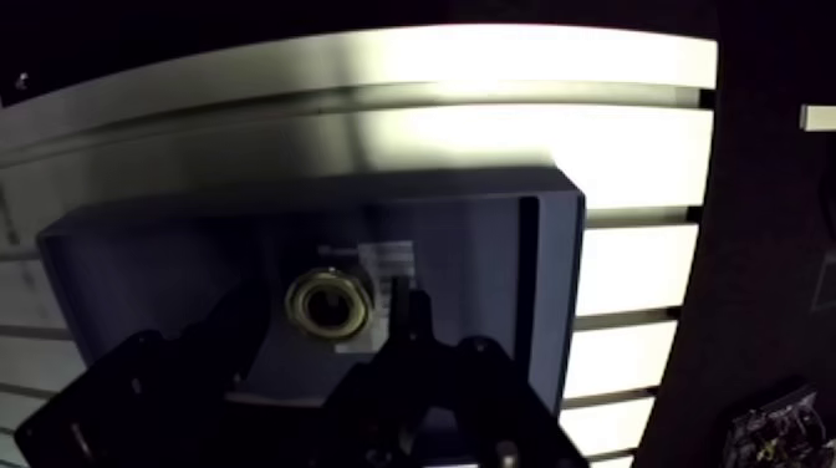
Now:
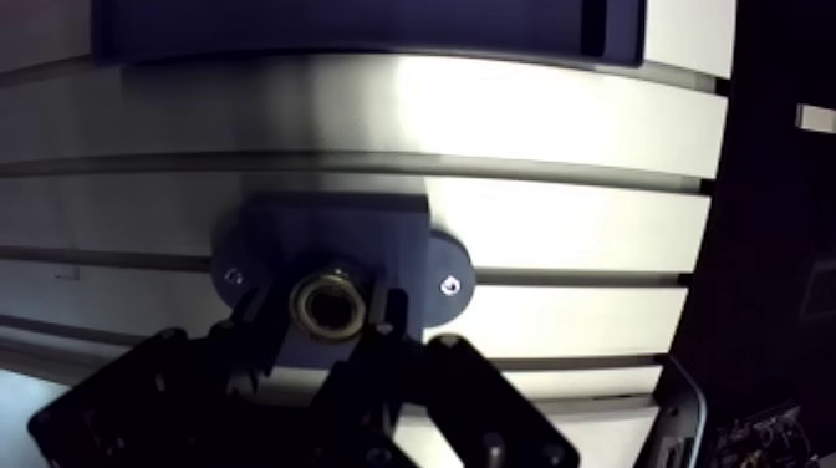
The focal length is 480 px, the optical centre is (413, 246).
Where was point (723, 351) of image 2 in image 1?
[735, 349]
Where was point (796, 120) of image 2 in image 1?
[800, 121]
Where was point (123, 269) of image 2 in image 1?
out of view
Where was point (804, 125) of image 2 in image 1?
[809, 125]
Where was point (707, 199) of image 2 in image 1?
[629, 457]
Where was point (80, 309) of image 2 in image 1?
out of view
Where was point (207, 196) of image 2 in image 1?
out of view
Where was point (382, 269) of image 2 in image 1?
moved
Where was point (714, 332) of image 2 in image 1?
[725, 334]
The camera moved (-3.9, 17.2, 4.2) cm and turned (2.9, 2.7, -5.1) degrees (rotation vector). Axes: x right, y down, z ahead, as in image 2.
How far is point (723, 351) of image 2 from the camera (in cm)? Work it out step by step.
Same point in image 1: (735, 349)
Lens distortion: too large to triangulate
Depth by eye ≈ 138.4 cm
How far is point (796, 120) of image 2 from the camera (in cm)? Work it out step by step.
Same point in image 1: (800, 121)
Lens distortion: too large to triangulate
Depth by eye ≈ 108.0 cm
